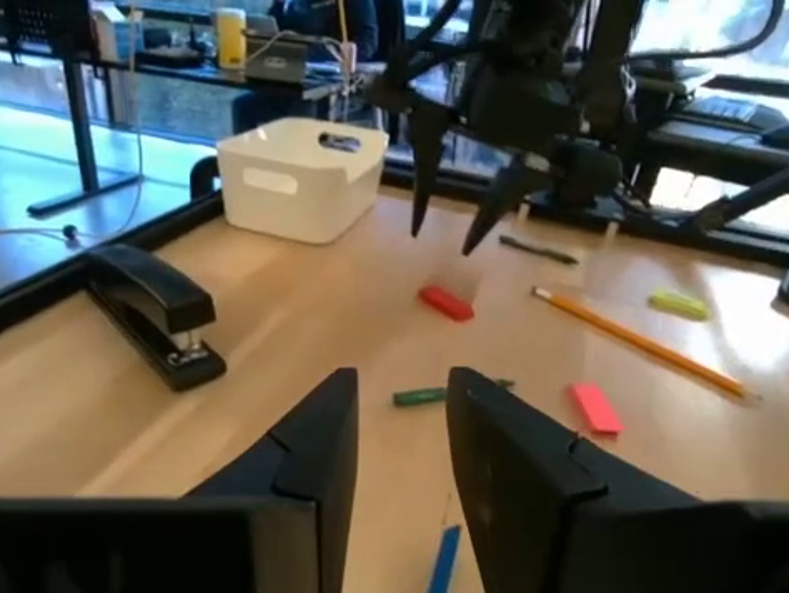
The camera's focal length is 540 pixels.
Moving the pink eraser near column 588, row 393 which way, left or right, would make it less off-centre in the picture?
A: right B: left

B

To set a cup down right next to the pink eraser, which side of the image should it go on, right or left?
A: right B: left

A

